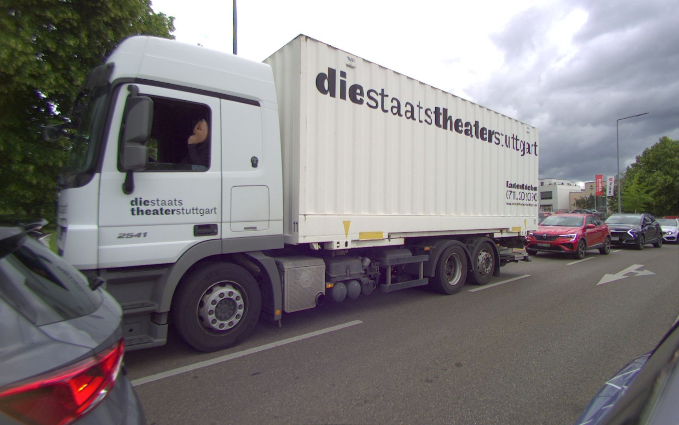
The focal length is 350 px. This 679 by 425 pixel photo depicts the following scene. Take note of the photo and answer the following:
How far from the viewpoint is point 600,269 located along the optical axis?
9489 millimetres

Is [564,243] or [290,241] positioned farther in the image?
[564,243]

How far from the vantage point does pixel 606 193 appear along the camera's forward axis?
79340 mm

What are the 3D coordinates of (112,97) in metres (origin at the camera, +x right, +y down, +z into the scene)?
(-2.02, -0.97, 3.20)

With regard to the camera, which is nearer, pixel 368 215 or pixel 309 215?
pixel 309 215

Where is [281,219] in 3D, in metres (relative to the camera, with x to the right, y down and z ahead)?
(-0.66, 0.13, 4.32)

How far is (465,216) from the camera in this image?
6.85m

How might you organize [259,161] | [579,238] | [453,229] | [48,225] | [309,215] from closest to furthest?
1. [48,225]
2. [259,161]
3. [309,215]
4. [453,229]
5. [579,238]

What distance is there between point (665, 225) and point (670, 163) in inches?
1232

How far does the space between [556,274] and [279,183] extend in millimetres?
7652

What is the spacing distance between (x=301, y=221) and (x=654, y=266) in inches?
439

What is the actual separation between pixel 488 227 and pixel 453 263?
127 centimetres

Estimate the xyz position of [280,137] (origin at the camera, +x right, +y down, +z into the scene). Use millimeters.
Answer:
(-673, -842, 4313)

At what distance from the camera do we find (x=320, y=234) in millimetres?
4641

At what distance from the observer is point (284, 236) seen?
15.6 feet

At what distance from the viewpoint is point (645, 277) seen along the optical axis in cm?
832

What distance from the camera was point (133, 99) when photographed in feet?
11.9

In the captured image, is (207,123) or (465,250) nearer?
(207,123)

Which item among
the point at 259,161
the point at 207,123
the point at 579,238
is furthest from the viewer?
the point at 579,238

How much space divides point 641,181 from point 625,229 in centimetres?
3085

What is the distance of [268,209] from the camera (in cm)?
419

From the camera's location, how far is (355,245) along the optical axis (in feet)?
16.7

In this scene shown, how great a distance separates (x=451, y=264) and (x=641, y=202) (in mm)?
43887
